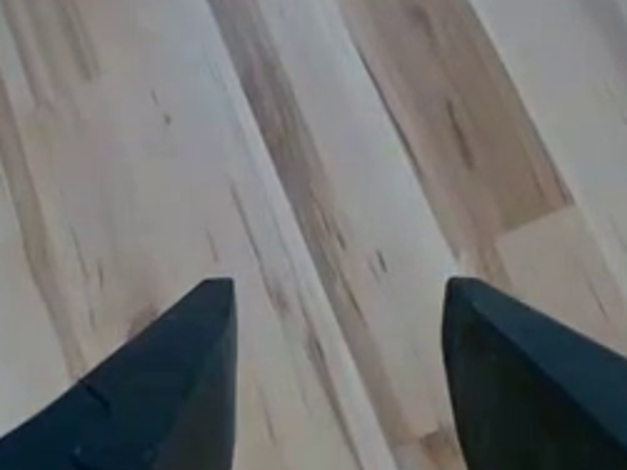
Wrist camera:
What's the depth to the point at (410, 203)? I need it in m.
0.282 m.
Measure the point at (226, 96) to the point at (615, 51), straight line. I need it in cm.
13.8 cm.
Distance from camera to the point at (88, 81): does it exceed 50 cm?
No.
